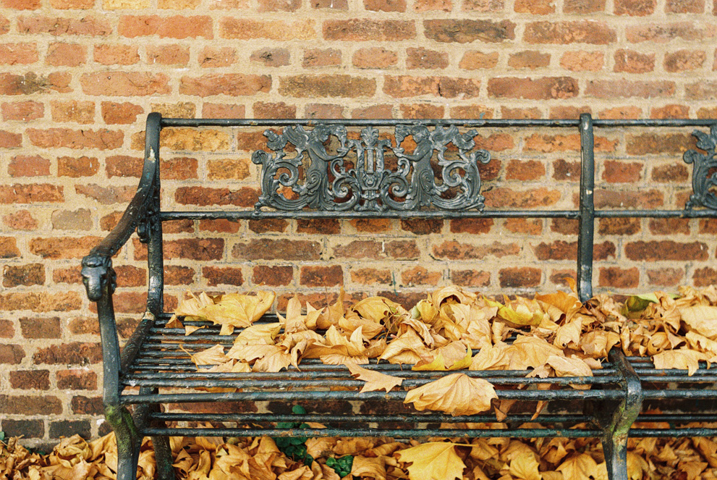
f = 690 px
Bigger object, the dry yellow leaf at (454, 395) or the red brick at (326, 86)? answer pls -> The red brick
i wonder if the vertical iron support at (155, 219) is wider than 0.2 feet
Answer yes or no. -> No
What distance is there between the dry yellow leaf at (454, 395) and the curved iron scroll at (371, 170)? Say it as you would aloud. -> Two feet
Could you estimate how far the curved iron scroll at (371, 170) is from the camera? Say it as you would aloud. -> Five feet
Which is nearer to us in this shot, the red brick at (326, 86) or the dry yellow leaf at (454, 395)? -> The dry yellow leaf
